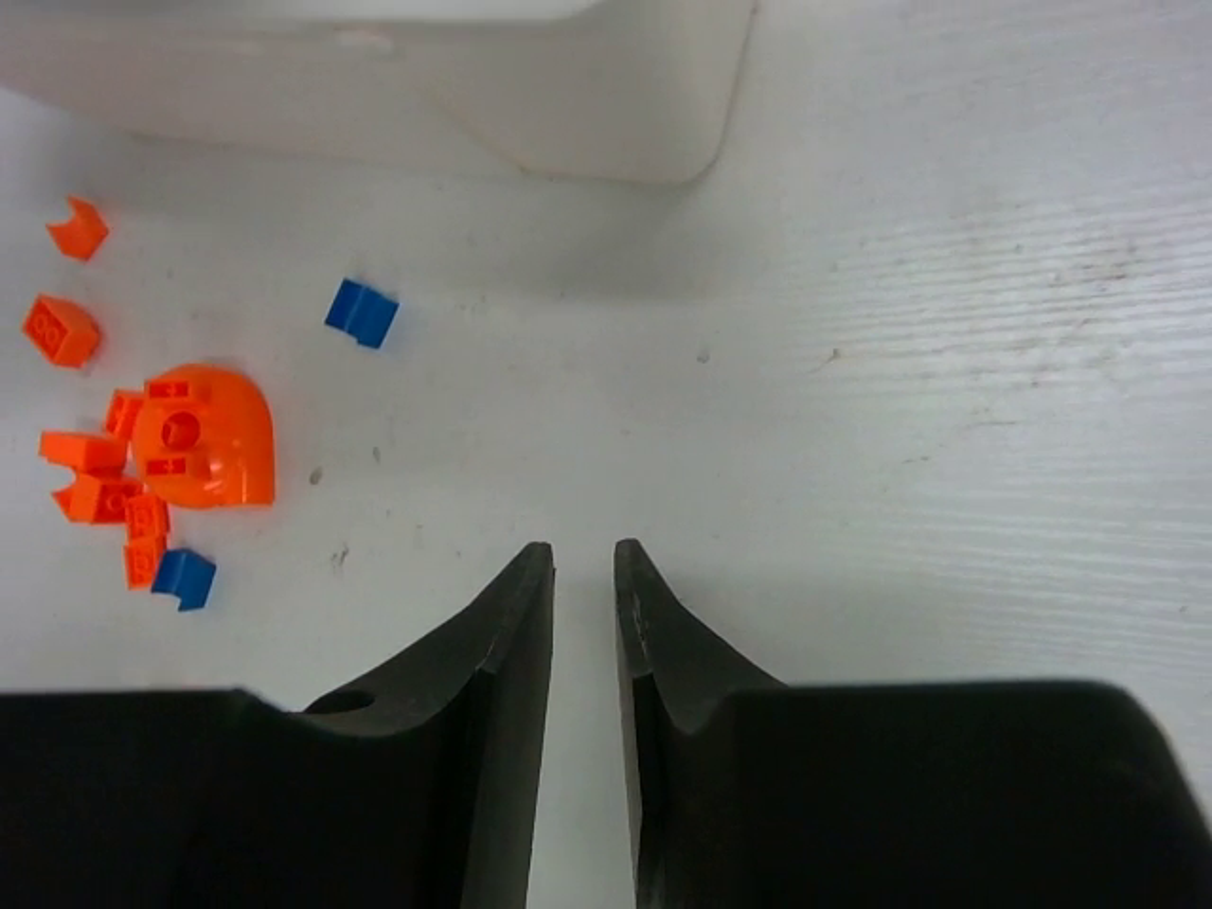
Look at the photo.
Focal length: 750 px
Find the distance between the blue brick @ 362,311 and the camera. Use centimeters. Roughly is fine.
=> 22 cm
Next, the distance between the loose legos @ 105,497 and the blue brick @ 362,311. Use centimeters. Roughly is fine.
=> 12 cm
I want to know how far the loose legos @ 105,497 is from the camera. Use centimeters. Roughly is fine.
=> 26 cm
